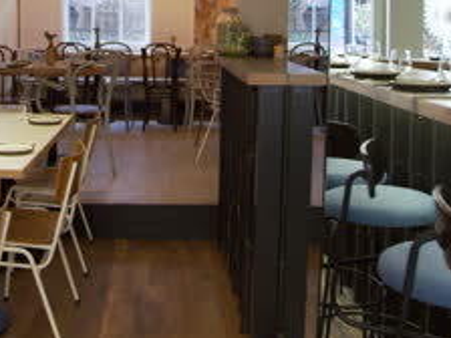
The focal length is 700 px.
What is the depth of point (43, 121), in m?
3.87
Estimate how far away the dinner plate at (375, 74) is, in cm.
241.0
